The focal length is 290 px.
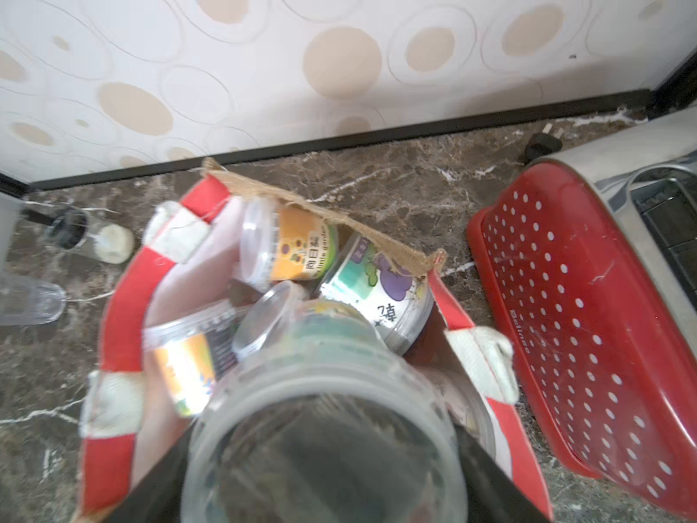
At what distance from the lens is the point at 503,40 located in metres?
0.366

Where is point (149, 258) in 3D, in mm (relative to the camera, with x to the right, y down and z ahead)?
(-152, -2, 209)

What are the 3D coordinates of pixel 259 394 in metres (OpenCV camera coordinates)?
(-0.022, 0.031, 0.071)

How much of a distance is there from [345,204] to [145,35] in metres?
0.319

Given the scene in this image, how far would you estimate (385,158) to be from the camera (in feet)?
1.487

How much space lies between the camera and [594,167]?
21.5 cm

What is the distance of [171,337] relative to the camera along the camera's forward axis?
195 mm

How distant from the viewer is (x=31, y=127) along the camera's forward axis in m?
0.455

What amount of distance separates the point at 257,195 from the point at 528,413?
14.37 inches

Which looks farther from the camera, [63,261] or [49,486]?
[63,261]

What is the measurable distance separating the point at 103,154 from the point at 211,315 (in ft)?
1.796

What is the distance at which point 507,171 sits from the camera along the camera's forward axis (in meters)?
0.420

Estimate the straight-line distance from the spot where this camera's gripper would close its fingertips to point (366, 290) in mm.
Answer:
145

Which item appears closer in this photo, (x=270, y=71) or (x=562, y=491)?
(x=562, y=491)

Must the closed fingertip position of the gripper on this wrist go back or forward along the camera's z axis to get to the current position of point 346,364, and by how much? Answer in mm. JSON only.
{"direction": "back", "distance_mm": 22}

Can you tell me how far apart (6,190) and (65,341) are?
15.39 inches

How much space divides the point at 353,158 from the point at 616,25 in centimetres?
32.6

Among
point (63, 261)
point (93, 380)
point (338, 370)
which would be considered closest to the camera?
point (338, 370)

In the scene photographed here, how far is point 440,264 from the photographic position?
0.168 meters

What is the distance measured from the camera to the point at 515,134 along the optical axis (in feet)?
1.407

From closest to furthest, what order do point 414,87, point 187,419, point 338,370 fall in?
point 338,370 < point 187,419 < point 414,87

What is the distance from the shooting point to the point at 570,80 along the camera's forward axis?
420mm

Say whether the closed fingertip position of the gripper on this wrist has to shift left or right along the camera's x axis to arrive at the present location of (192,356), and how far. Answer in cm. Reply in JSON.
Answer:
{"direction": "left", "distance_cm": 10.4}

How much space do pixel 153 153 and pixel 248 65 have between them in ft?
0.956

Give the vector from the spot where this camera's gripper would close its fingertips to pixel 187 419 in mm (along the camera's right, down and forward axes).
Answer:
(-125, 72, 135)

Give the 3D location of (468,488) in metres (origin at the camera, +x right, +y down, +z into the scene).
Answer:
(0.030, 0.053, 0.077)
